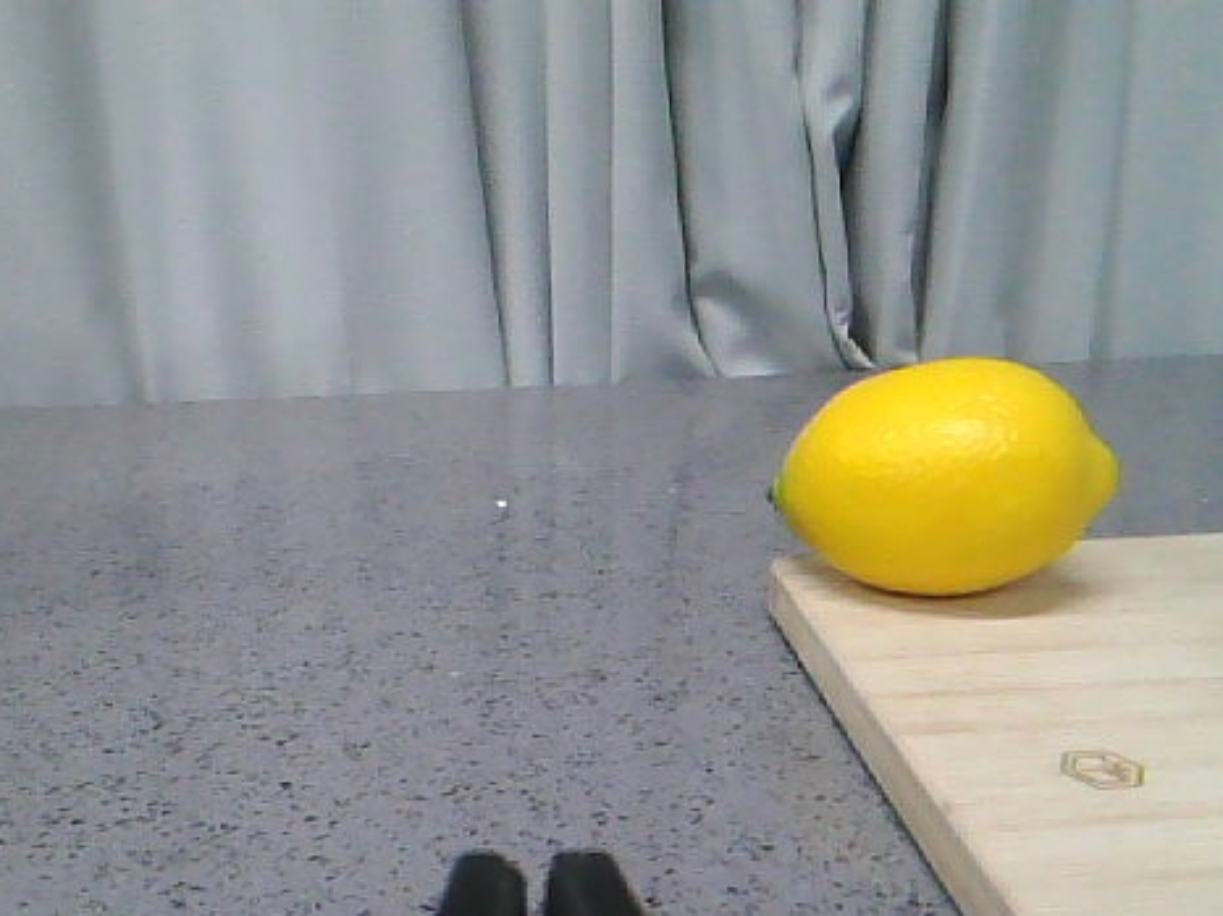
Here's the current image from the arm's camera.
is the yellow lemon at (946, 476) thinner than 3 centimeters across
A: No
B: Yes
Answer:
A
